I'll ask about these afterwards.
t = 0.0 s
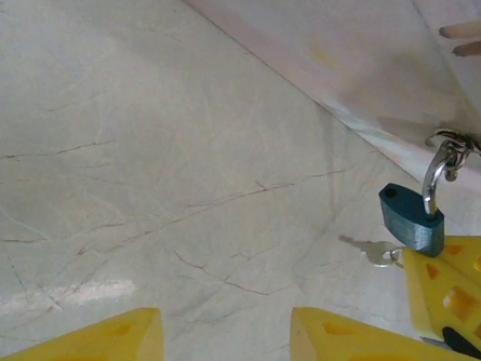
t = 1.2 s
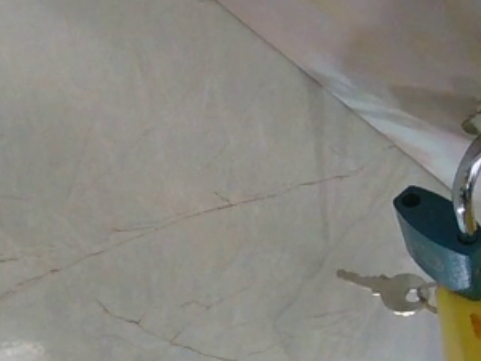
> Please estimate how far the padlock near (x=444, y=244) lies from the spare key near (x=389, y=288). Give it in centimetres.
8.6
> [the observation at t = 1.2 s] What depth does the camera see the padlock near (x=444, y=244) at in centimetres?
15.5
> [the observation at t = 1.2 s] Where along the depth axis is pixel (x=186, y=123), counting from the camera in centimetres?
15.2
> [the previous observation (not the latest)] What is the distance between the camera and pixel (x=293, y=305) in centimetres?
20.7
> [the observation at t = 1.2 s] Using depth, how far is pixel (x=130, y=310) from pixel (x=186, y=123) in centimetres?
4.8
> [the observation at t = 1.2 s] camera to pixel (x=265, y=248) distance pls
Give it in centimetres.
18.6
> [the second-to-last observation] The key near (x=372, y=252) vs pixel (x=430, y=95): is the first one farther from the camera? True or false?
True
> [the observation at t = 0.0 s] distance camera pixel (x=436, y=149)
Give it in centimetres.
16.7
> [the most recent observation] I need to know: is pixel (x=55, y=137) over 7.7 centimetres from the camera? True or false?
True
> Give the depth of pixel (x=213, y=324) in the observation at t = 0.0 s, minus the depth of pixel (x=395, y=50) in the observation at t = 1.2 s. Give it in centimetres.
3.9
